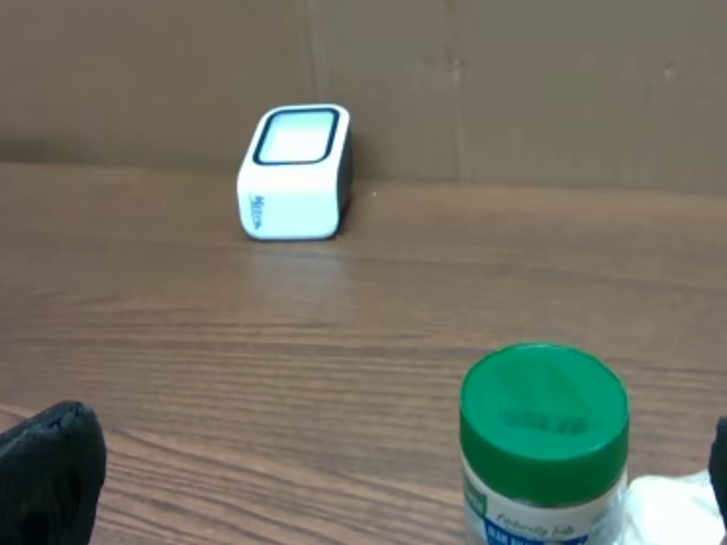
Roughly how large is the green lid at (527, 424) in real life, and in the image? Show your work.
Actual span ≈ 6.0 cm
Edge pixels: (461, 424), (628, 424)
Span in pixels = 628 - 461 = 167 px
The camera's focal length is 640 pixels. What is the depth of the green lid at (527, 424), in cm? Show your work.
Depth = focal length · actual span / span in pixels = 640 · 6.0 / 167 = 23.0 cm
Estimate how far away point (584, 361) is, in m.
0.260
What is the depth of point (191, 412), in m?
0.374
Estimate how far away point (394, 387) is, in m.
0.380
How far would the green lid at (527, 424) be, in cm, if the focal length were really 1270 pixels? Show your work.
Depth = focal length · actual span / span in pixels = 1270 · 6.0 / 167 = 45.6 cm
